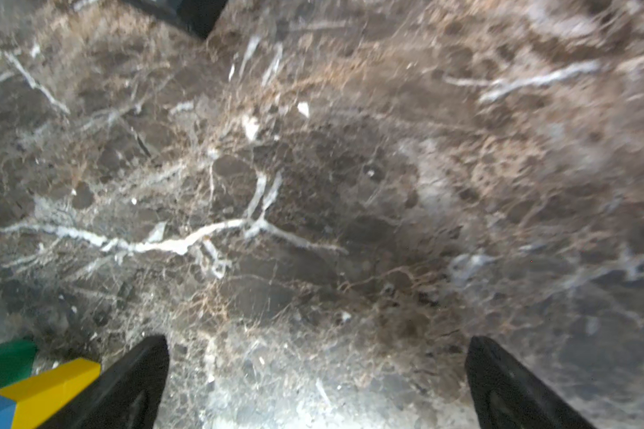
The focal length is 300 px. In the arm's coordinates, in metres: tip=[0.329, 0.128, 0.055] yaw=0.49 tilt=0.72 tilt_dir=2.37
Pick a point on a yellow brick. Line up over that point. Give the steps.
Yellow brick: at (47, 390)
Spot straight below the gripper: (342, 317)
Error right in the image ≈ -0.136 m
Error up in the image ≈ -0.034 m
Image right, in the arm's axes = (cos(yaw), sin(yaw)) = (cos(0.49), sin(0.49)) = (0.882, 0.471)
Image up, in the arm's axes = (-sin(yaw), cos(yaw)) = (-0.471, 0.882)
Move = error right × image right + error up × image up = -0.136 × (0.882, 0.471) + (-0.034) × (-0.471, 0.882) = (-0.104, -0.094) m
New position = tip + move = (0.329, 0.128) + (-0.104, -0.094) = (0.225, 0.034) m
Length of the move = √((-0.104)² + (-0.094)²) = 0.140 m
Lined up before moving (within 0.02 m)? 0.140 ≥ 0.02, so no
